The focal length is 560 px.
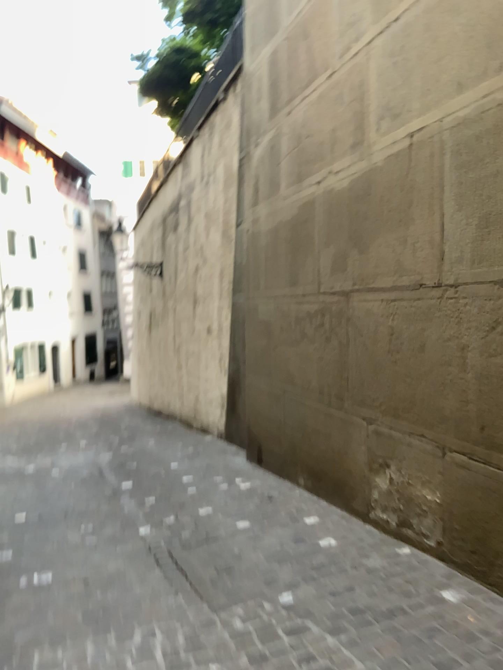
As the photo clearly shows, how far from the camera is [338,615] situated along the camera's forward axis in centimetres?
258

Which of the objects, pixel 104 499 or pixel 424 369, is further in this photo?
pixel 104 499

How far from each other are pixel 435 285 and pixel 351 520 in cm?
181

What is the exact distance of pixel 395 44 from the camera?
3248mm

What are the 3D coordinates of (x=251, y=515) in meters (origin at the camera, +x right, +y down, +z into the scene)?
(0.01, 1.40, 4.16)

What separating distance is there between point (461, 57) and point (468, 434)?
1.86 m

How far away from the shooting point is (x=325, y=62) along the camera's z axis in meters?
4.13

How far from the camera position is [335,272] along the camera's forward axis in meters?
4.05

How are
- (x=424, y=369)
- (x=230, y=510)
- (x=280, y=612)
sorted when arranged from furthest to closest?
(x=230, y=510) > (x=424, y=369) > (x=280, y=612)

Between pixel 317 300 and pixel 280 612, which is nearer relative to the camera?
pixel 280 612

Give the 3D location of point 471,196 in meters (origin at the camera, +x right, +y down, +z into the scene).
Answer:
(1.06, -0.63, 2.69)

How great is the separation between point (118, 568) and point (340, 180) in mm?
2907

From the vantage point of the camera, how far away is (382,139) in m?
3.39

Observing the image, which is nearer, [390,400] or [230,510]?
[390,400]

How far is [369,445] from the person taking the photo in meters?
3.75

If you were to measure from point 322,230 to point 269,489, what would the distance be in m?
2.25

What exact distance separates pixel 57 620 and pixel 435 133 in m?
3.11

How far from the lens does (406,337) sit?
129 inches

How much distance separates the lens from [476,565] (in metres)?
2.80

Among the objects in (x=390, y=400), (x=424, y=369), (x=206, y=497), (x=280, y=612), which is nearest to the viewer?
(x=280, y=612)

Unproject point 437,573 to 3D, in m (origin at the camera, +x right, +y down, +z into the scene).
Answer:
(0.96, 1.26, 2.88)

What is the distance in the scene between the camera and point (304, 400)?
4.77 metres

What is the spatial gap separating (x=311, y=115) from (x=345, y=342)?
1797 millimetres
